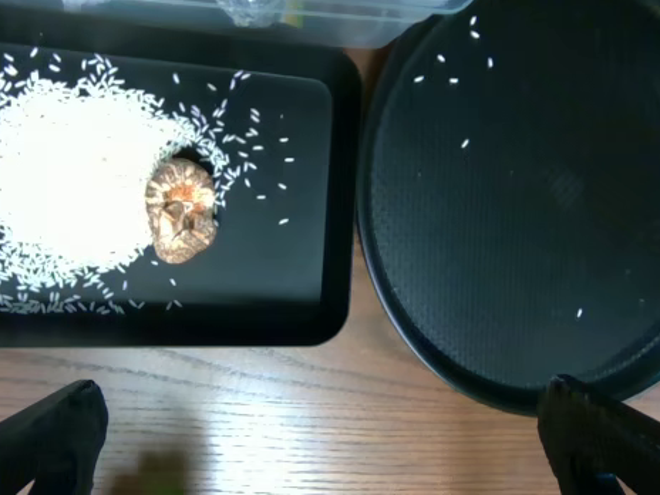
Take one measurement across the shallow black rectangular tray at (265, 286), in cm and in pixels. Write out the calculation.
True span: about 19.4 cm
Edge pixels: (113, 22), (113, 344)
Apparent span = 344 - 22 = 322 px
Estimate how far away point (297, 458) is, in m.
0.340
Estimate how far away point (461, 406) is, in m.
0.366
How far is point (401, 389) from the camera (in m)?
0.354
